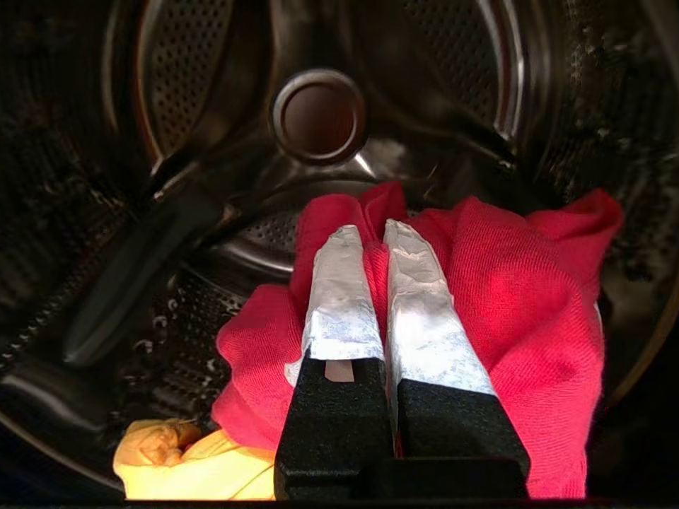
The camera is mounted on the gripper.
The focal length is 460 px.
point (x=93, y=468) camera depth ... 310 mm
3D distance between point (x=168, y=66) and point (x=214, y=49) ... 63 mm
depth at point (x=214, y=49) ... 573 mm
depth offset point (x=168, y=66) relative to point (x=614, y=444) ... 326 mm
